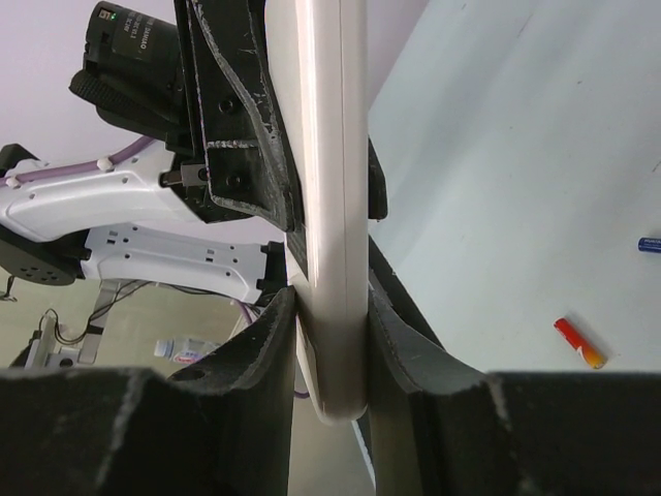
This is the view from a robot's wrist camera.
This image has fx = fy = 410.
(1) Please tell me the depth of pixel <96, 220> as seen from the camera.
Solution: 345 mm
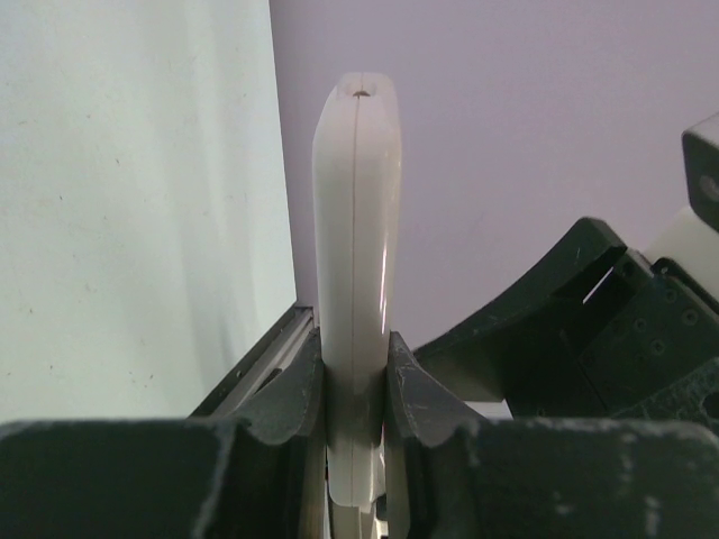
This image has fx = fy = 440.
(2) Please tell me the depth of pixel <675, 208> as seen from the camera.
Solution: 635 mm
